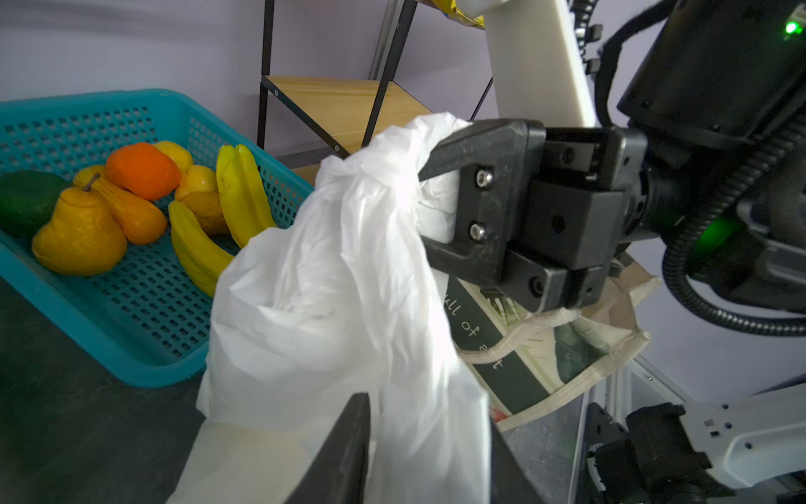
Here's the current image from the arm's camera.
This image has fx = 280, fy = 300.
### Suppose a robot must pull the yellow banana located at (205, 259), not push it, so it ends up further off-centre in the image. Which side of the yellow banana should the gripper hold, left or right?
left

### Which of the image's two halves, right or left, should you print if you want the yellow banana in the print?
left

